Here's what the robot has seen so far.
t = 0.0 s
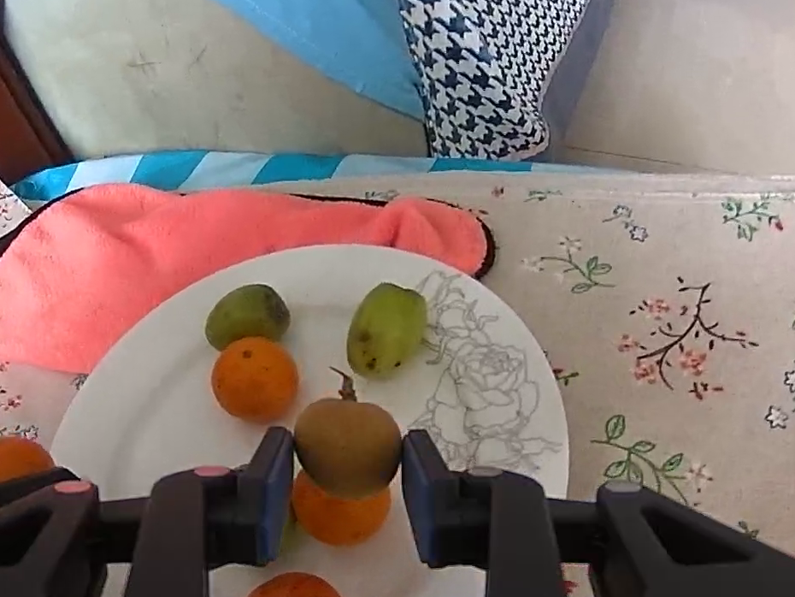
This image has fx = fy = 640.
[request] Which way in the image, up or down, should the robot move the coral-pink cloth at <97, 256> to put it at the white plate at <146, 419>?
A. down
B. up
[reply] A
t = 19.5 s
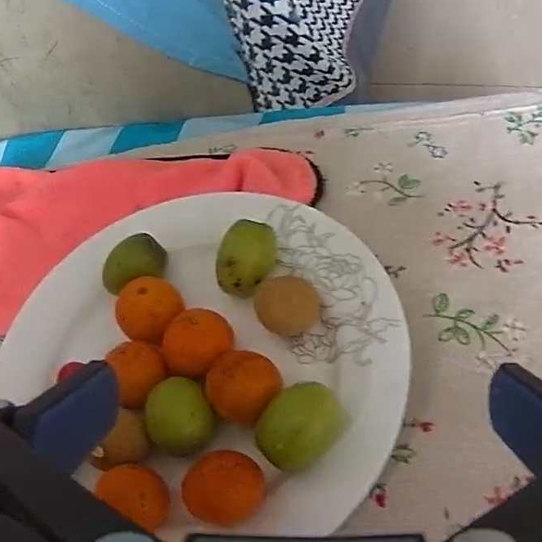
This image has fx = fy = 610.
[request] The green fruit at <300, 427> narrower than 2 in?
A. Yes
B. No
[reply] A
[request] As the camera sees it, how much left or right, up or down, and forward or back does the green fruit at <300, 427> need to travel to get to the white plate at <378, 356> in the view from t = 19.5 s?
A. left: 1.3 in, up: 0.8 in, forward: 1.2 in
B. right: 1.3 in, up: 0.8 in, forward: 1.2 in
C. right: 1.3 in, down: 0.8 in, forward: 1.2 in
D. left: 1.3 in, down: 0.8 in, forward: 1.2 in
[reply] B
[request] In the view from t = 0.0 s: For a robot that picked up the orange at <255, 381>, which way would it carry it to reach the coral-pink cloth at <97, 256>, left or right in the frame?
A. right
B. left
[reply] B
